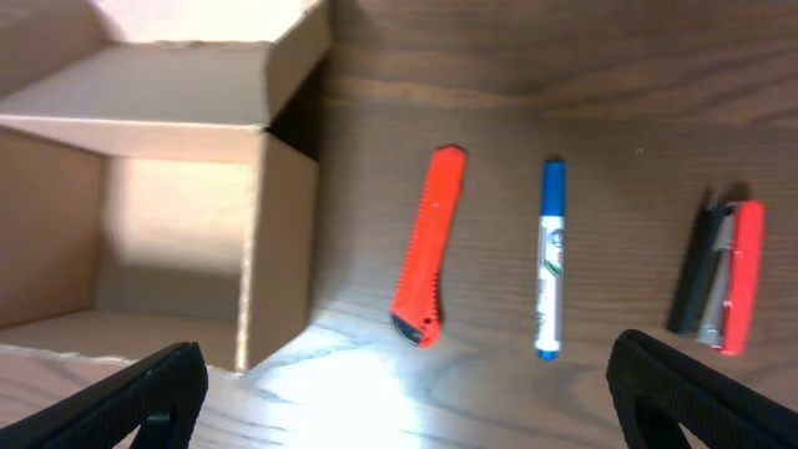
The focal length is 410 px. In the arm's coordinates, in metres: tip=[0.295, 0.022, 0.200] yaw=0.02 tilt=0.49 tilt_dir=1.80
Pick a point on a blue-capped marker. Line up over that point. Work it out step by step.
Blue-capped marker: at (552, 205)
Where the gripper would land: (426, 284)
Offset right in the image ≈ 0.089 m
Offset up in the image ≈ 0.057 m
Image right, in the arm's axes = (cos(yaw), sin(yaw)) = (cos(0.02), sin(0.02)) = (1.000, 0.020)
Image up, in the arm's axes = (-sin(yaw), cos(yaw)) = (-0.020, 1.000)
Move = offset right * image right + offset up * image up = 0.089 * (1.000, 0.020) + 0.057 * (-0.020, 1.000) = (0.088, 0.059) m
Goal = tip + move = (0.295, 0.022) + (0.088, 0.059) = (0.383, 0.081) m
Distance to move = sqrt(0.088^2 + 0.059^2) = 0.106 m
Lined up before moving (within 0.02 m)? 0.106 >= 0.02, so no
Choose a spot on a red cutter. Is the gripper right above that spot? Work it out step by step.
Red cutter: at (417, 307)
Where the gripper would land: (426, 284)
Offset right in the image ≈ -0.006 m
Offset up in the image ≈ -0.016 m
Image right, in the arm's axes = (cos(yaw), sin(yaw)) = (cos(0.02), sin(0.02)) = (1.000, 0.020)
Image up, in the arm's axes = (-sin(yaw), cos(yaw)) = (-0.020, 1.000)
Move = offset right * image right + offset up * image up = -0.006 * (1.000, 0.020) + (-0.016) * (-0.020, 1.000) = (-0.006, -0.016) m
Goal = tip + move = (0.295, 0.022) + (-0.006, -0.016) = (0.289, 0.006) m
Distance to move = sqrt((-0.006)^2 + (-0.016)^2) = 0.017 m
Lined up (within 0.02 m)? 0.017 < 0.02, so yes
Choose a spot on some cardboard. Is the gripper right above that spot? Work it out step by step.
Cardboard: at (158, 195)
Where the gripper would land: (426, 284)
Offset right in the image ≈ -0.222 m
Offset up in the image ≈ 0.068 m
Image right, in the arm's axes = (cos(yaw), sin(yaw)) = (cos(0.02), sin(0.02)) = (1.000, 0.020)
Image up, in the arm's axes = (-sin(yaw), cos(yaw)) = (-0.020, 1.000)
Move = offset right * image right + offset up * image up = -0.222 * (1.000, 0.020) + 0.068 * (-0.020, 1.000) = (-0.223, 0.064) m
Goal = tip + move = (0.295, 0.022) + (-0.223, 0.064) = (0.072, 0.086) m
Distance to move = sqrt((-0.223)^2 + 0.064^2) = 0.232 m
Lined up (within 0.02 m)? 0.232 >= 0.02, so no
